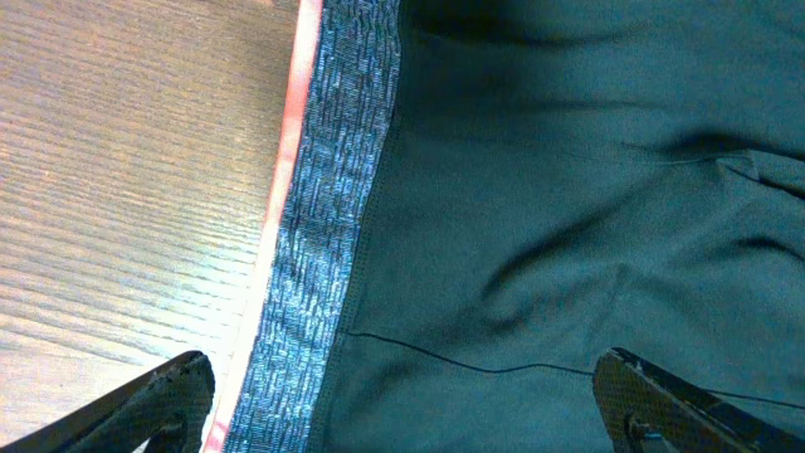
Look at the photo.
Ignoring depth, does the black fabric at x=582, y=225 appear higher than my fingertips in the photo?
Yes.

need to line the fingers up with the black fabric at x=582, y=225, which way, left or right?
Going by the photo, right.

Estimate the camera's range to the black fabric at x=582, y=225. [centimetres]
About 22 cm from the camera.

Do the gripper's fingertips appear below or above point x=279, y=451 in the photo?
In the photo, the gripper's fingertips are above point x=279, y=451.

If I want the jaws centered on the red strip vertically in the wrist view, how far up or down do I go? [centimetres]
Go 8 cm up.

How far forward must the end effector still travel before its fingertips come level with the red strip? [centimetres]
14 cm more.

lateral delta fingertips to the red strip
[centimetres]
Maybe 4 cm left.

